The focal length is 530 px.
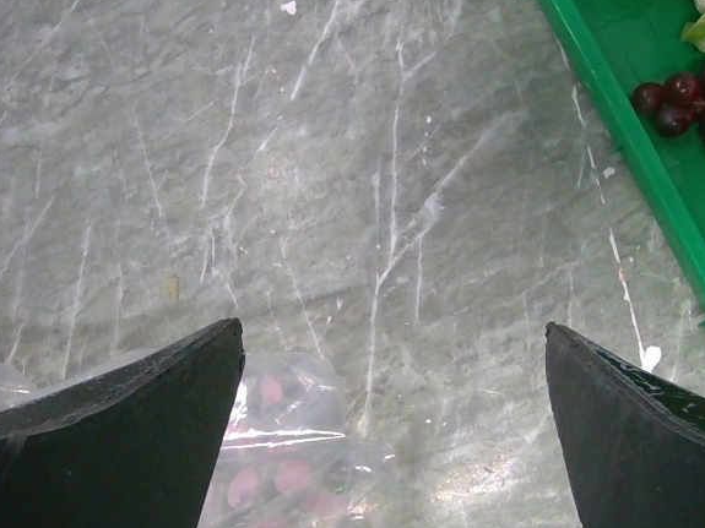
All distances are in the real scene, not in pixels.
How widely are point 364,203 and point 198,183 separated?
12.9 cm

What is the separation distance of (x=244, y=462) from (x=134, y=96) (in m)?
0.289

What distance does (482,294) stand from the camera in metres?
0.355

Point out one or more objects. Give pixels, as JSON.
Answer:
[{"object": "clear bag", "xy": [301, 457]}]

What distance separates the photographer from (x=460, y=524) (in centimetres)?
35.1

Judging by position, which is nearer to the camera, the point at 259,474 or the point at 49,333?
the point at 259,474

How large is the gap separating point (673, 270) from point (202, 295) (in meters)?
0.330

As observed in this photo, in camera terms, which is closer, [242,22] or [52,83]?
[242,22]

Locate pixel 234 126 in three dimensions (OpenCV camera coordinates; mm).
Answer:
(-86, -102, 405)

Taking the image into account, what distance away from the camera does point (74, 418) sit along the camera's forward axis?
0.085 m

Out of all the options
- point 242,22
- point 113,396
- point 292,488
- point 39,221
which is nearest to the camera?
point 113,396

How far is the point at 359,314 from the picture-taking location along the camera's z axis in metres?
0.375

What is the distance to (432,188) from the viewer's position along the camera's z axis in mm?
367

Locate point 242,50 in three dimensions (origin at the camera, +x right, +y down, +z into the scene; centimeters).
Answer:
(-8.1, -15.9, 40.7)

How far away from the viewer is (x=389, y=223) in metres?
0.373

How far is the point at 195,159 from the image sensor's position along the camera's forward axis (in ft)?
1.351

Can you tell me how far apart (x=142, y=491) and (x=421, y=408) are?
28.2 cm

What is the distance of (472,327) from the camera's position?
35.6cm
